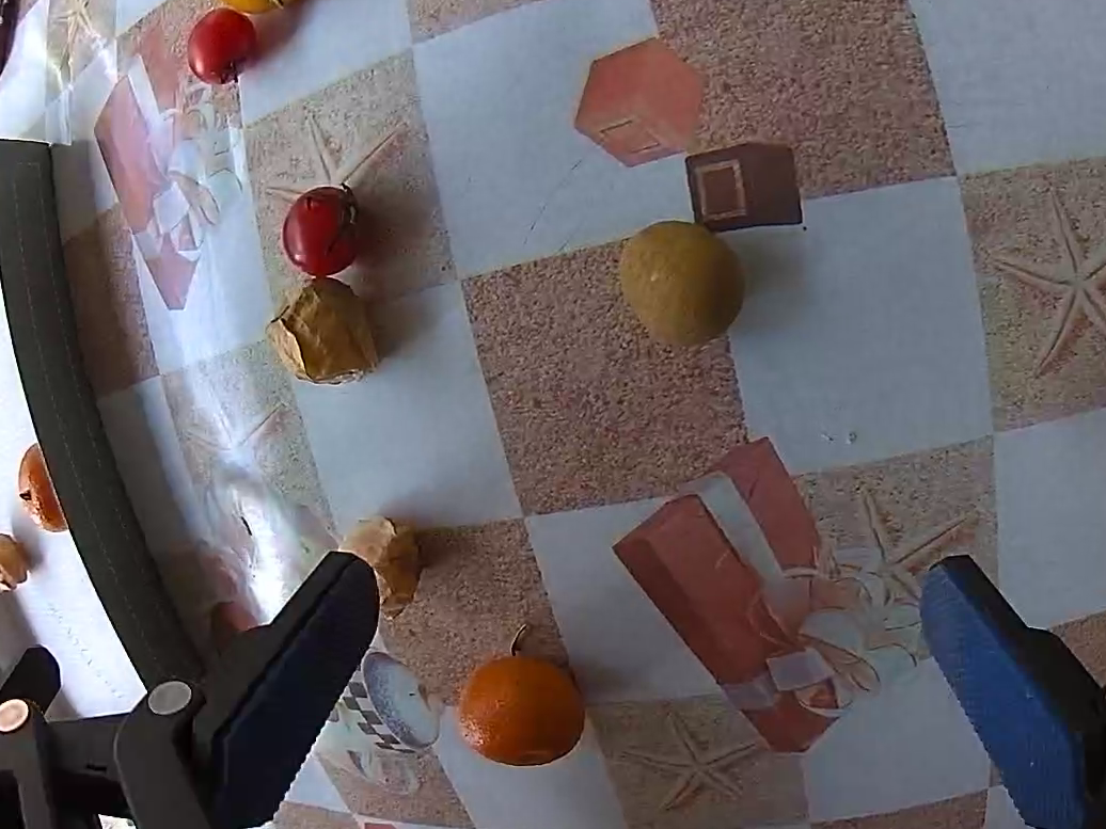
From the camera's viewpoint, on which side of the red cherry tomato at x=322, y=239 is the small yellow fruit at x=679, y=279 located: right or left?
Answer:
Right
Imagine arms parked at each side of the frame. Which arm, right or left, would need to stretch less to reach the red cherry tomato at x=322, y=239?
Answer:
Left
